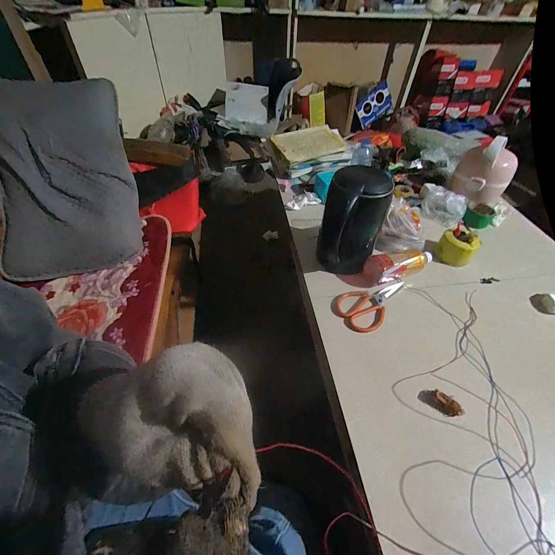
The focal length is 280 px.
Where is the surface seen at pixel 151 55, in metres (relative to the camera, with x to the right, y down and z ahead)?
(-0.610, -1.075, 1.368)

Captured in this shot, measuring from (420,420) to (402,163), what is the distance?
931mm

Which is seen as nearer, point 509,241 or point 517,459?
point 517,459

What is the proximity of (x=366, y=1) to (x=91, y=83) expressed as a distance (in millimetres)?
1712

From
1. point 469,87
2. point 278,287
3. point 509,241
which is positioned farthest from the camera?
point 469,87

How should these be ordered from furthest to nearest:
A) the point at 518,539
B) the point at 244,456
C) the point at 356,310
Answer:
the point at 356,310
the point at 518,539
the point at 244,456

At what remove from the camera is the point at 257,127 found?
1.53 meters

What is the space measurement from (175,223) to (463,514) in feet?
3.44

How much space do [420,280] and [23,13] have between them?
1.45 meters

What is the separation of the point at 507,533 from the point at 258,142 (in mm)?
1737

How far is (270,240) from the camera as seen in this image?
56.58 inches

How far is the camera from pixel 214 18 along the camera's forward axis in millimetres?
1416

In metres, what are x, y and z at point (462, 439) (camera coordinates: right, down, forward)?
(0.310, 0.271, 0.471)

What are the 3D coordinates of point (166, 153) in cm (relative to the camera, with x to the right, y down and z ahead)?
(-38.3, -42.7, 97.1)

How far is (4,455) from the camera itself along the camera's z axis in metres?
0.18

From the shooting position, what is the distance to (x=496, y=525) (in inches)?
15.71

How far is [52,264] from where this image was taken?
872 millimetres

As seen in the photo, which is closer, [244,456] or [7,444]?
[244,456]

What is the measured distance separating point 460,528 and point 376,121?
7.819ft

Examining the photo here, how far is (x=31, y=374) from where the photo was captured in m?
0.24

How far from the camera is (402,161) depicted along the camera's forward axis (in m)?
1.09

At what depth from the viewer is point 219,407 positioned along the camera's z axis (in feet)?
0.50

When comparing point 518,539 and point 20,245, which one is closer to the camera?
point 518,539
